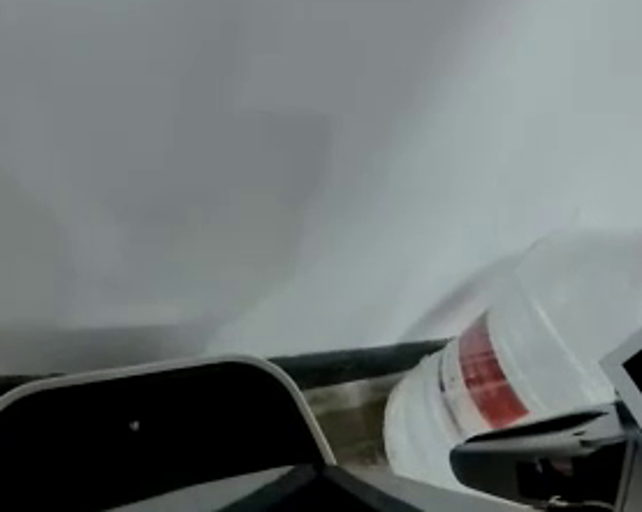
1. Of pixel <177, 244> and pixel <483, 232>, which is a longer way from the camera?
pixel <483, 232>
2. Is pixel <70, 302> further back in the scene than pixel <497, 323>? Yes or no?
No.
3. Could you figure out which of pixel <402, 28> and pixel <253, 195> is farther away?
pixel <253, 195>
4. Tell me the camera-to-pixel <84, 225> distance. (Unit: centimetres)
20.1
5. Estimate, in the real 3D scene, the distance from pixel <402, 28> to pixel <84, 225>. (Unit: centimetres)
23.2
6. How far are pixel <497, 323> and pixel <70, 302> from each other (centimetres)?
45.4
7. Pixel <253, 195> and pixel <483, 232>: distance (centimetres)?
28.8
